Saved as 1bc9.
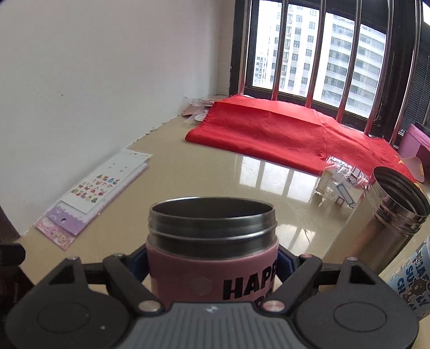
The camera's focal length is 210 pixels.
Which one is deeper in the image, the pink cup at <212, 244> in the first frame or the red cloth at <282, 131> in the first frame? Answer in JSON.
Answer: {"result": "red cloth"}
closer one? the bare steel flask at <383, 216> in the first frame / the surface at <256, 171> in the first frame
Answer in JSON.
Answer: {"result": "bare steel flask at <383, 216> in the first frame"}
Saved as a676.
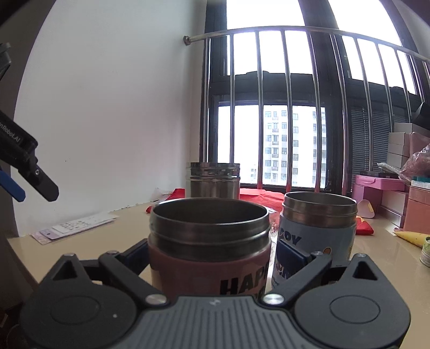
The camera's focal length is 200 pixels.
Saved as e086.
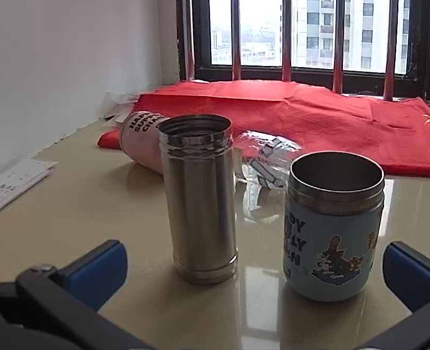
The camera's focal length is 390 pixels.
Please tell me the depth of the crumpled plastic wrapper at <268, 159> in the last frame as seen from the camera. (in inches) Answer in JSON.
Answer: {"result_in": 20.1}
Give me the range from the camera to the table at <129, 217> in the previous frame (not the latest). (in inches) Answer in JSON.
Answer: {"result_in": 20.6}
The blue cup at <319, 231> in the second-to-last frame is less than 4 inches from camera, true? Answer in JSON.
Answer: {"result": false}
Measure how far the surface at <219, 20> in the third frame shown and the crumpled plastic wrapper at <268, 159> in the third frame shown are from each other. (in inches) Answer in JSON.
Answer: {"result_in": 28.1}
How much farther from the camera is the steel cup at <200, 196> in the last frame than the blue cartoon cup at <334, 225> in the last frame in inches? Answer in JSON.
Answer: {"result_in": 2.2}
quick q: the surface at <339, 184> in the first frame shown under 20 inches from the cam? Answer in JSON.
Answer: {"result": true}
